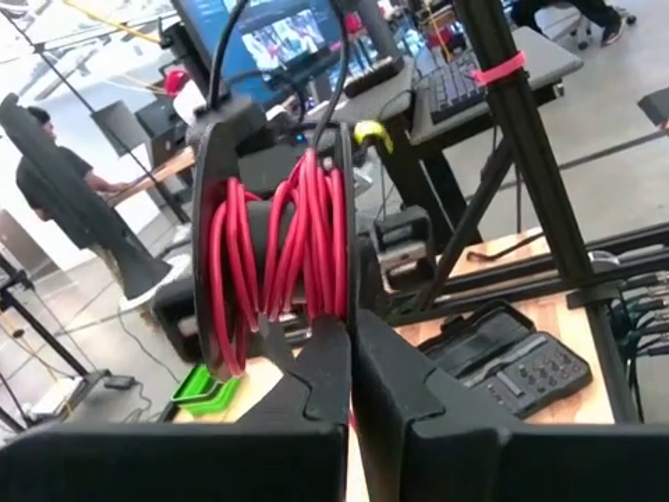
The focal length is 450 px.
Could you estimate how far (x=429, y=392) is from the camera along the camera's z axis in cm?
6.7

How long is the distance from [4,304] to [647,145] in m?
3.68

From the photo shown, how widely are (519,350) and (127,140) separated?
393.6cm

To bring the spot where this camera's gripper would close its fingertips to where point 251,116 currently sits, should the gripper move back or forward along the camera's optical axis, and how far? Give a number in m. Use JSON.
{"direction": "forward", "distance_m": 0.225}

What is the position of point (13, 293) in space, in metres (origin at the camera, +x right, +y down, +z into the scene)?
(-2.007, 0.265, 2.688)

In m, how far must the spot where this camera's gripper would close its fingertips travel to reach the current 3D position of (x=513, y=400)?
0.47

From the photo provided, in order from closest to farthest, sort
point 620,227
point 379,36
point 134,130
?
point 379,36 → point 620,227 → point 134,130

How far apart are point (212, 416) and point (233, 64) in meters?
0.74

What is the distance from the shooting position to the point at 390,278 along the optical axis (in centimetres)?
31.3

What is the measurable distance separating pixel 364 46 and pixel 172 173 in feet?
6.68

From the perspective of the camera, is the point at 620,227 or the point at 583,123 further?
the point at 583,123

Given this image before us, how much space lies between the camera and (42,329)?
9.093 feet

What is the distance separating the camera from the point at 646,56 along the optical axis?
10.628 feet

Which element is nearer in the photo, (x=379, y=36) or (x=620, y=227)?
(x=379, y=36)

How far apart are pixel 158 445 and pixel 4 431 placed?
3.80 meters

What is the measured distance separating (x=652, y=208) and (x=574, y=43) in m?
2.65

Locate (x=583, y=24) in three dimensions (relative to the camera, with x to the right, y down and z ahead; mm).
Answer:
(2106, -1923, 3932)

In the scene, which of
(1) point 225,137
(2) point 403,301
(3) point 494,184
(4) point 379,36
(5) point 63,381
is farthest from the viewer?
(5) point 63,381

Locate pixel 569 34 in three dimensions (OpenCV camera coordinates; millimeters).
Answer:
(2003, -1854, 3958)

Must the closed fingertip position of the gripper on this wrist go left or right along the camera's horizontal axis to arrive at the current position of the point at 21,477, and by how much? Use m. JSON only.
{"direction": "left", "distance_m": 0.029}

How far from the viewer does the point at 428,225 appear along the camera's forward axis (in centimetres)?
29.2

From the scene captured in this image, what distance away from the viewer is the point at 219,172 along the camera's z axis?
0.11 meters

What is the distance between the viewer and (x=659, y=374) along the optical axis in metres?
1.33

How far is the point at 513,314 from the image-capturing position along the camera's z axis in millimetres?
643

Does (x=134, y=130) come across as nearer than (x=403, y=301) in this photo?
No

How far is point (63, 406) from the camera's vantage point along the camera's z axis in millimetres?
2688

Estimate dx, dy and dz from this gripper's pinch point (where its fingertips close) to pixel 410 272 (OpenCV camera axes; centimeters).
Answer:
(4.7, -0.5, 19.9)
